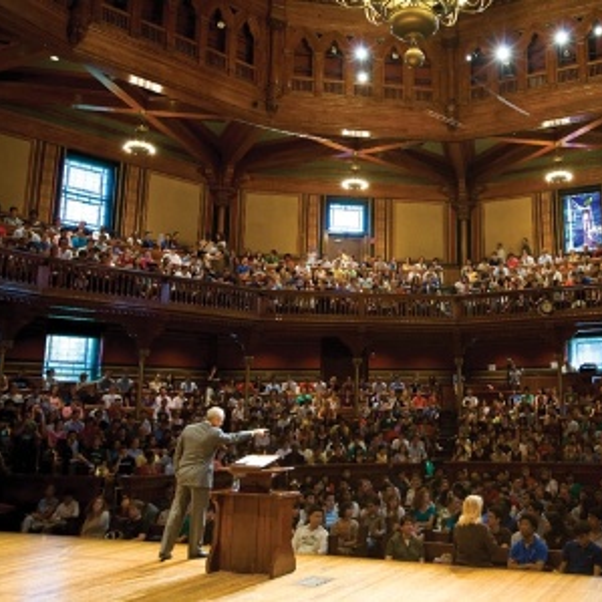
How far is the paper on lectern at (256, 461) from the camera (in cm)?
581.4
